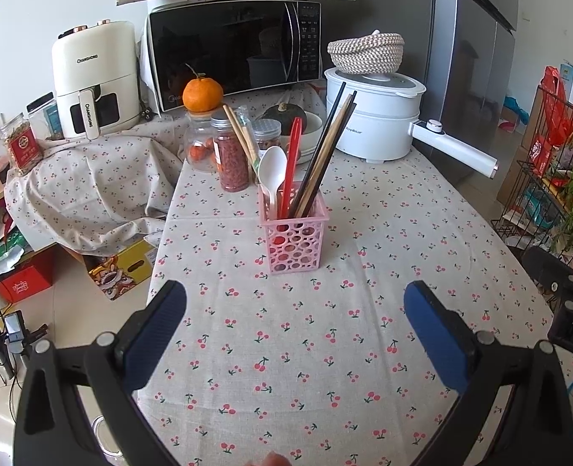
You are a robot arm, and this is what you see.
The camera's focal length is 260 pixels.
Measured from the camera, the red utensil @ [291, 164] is 29.0 centimetres away.
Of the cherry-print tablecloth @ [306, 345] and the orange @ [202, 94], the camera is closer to the cherry-print tablecloth.
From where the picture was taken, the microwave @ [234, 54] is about 49.5 centimetres away.
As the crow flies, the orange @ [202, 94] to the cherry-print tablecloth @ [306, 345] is 45.3 centimetres.
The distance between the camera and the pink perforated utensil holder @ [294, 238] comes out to 30.7 centimetres.
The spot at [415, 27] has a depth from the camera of 46.1 centimetres.
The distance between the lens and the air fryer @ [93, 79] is 38.7 centimetres.
